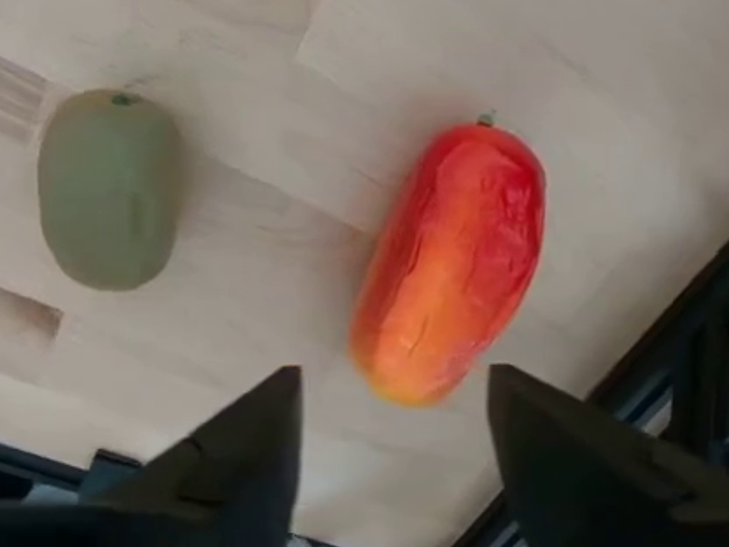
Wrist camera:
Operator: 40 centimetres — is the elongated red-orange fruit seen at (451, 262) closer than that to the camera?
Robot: yes
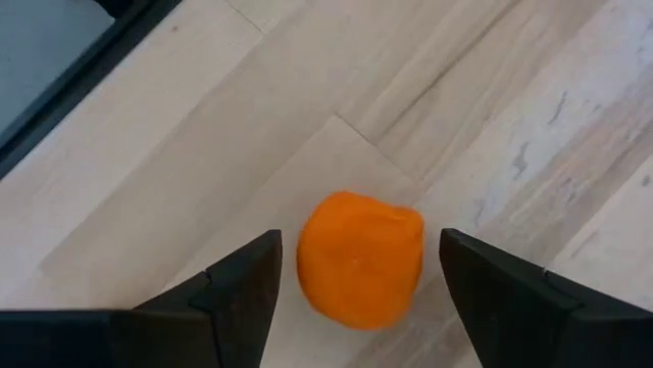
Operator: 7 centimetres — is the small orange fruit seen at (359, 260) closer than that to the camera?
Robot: no
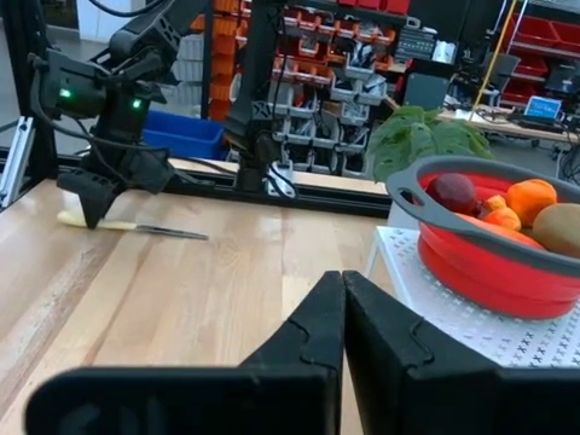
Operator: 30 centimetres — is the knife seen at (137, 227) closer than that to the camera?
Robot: no
